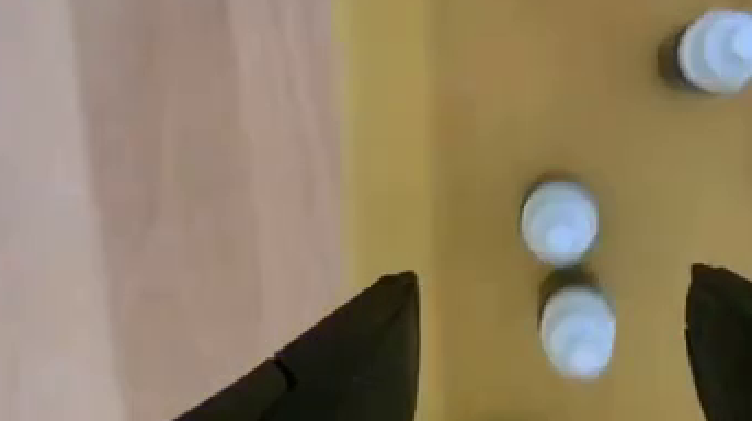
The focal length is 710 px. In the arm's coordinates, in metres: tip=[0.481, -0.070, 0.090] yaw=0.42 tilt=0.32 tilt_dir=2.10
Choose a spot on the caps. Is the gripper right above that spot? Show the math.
Caps: pixel (557, 224)
Where the gripper would land: (537, 242)
Error right in the image ~ 0.005 m
Error up in the image ~ 0.004 m
Image right, in the arm's axes = (cos(yaw), sin(yaw)) = (cos(0.42), sin(0.42)) = (0.913, 0.408)
Image up, in the arm's axes = (-sin(yaw), cos(yaw)) = (-0.408, 0.913)
Move = error right * image right + error up * image up = 0.005 * (0.913, 0.408) + 0.004 * (-0.408, 0.913) = (0.003, 0.006) m
Goal = tip + move = (0.481, -0.070) + (0.003, 0.006) = (0.484, -0.064) m
Distance to move = sqrt(0.003**2 + 0.006**2) = 0.007 m
Lined up (within 0.02 m)? 0.007 < 0.02, so yes
